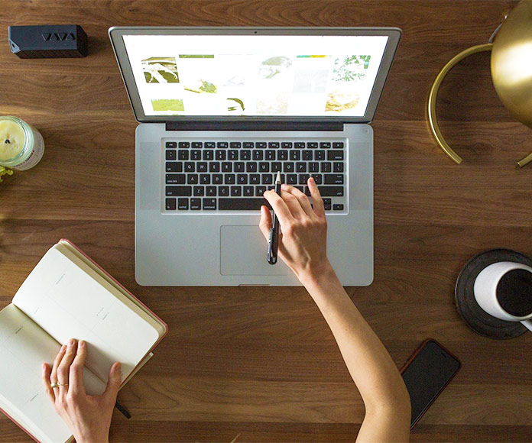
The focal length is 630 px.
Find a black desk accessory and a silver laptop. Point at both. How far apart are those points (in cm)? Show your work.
Black desk accessory: at (48, 41), depth ≈ 94.9 cm
Silver laptop: at (247, 141), depth ≈ 94.7 cm
Difference across the image ≈ 33.7 cm
Depth difference = 94.9 − 94.7 = 0.2 cm
Straight-line distance = √(difference across the image² + depth difference²) = √(33.7² + 0.2²) = 33.7 cm
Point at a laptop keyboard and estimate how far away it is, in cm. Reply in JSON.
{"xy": [249, 172], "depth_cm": 94.6}
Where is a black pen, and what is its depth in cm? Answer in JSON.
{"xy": [274, 228], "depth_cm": 88.8}
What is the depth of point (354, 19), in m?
0.978
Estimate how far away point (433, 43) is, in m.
0.979
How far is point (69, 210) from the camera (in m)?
0.965
